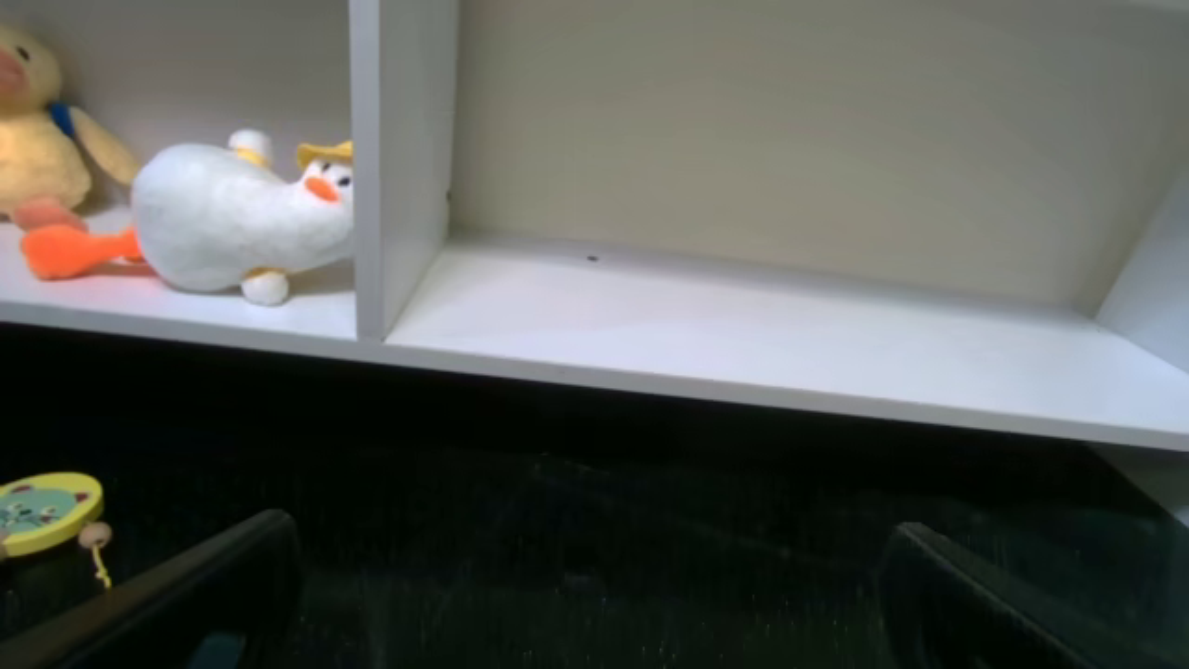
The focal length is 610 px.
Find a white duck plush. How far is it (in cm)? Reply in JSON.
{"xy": [233, 229], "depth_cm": 29.5}
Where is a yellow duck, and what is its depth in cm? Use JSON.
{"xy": [47, 127], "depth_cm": 36.4}
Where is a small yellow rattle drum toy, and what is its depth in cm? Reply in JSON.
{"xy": [51, 502], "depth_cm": 28.5}
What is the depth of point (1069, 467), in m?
0.44
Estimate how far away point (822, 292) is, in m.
0.45
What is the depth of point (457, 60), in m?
0.41
